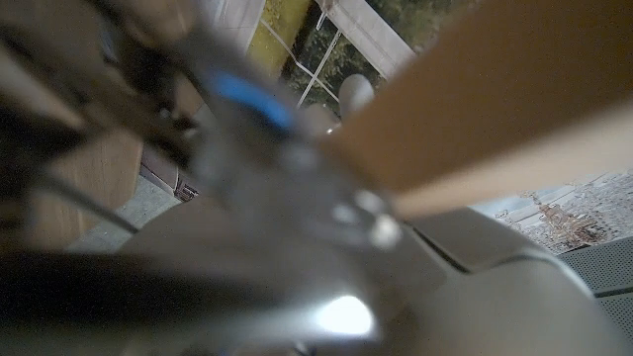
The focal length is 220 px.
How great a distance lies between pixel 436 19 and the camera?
0.25 metres

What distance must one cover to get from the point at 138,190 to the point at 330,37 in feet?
2.67

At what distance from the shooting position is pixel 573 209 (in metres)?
0.37

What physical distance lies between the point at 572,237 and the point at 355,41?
0.51 meters

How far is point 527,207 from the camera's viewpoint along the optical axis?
37.9 cm

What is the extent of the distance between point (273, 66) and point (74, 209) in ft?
1.92

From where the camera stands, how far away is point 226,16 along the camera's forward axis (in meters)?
0.37

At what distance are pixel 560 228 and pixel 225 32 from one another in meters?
0.68

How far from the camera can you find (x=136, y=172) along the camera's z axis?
2.246 feet

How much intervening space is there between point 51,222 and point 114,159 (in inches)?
6.86

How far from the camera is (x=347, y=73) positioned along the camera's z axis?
0.33 m

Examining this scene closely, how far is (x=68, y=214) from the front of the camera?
1.720 ft

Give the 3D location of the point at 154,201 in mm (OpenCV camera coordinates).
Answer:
(-566, 59, 795)

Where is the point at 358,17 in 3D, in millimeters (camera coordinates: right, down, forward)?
(59, -194, 279)

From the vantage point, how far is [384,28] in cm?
27.3

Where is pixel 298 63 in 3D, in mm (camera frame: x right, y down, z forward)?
(-22, -179, 358)

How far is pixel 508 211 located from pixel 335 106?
1.163ft

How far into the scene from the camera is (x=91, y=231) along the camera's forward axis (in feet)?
2.19
